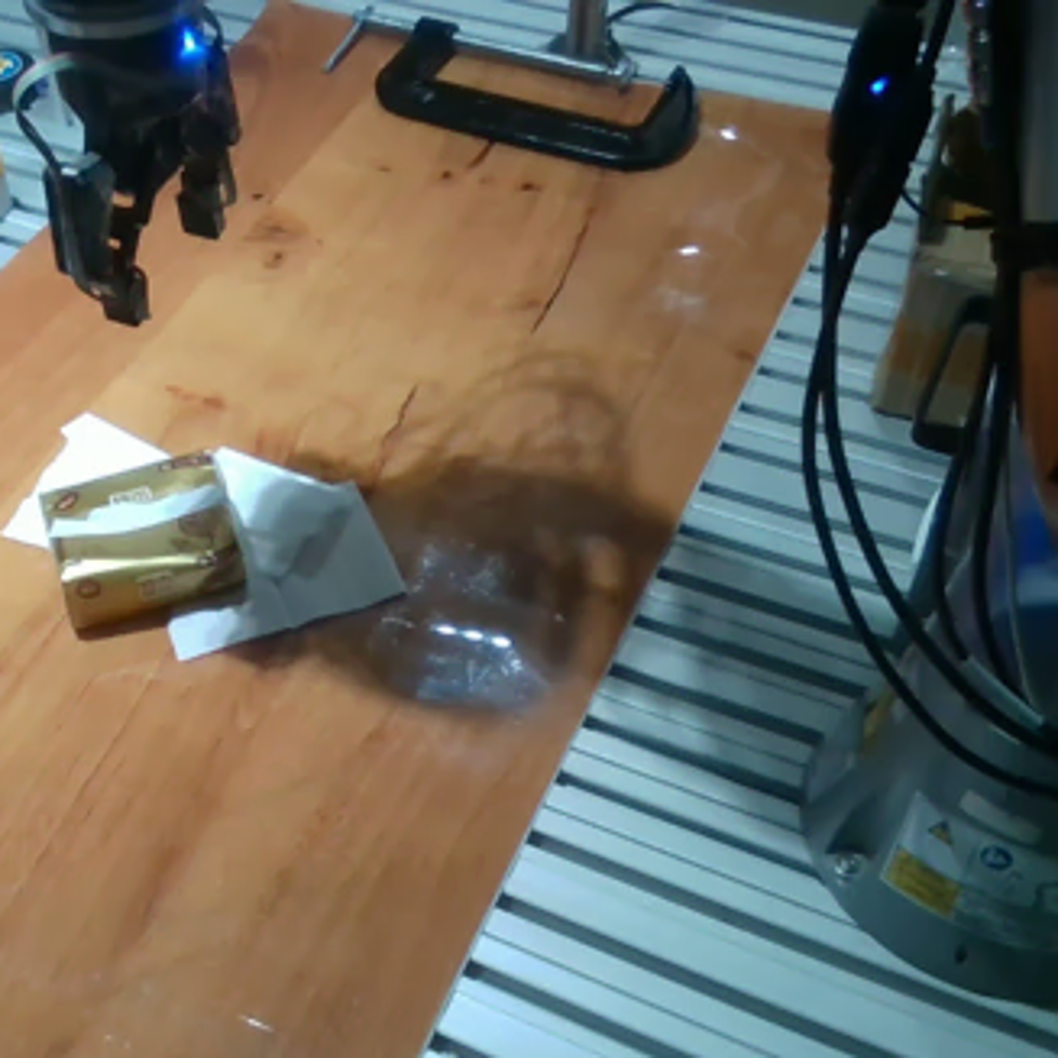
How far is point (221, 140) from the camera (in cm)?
83.8
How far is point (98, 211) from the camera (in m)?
0.740
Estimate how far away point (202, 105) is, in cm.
82.5
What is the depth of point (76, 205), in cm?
73.7
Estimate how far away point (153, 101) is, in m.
0.727
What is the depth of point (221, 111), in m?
0.822
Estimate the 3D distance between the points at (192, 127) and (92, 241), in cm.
9.0
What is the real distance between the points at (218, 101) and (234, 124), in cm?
2.0
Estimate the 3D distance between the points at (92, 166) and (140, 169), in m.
0.033
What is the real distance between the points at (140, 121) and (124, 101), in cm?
1.3
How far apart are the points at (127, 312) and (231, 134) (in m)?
0.122
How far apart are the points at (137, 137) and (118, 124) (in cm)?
2.2
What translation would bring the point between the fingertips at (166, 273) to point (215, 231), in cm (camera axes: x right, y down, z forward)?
2.5, -2.9, 2.1
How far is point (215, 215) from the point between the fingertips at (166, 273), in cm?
4.6
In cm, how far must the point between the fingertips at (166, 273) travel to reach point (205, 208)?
4.6
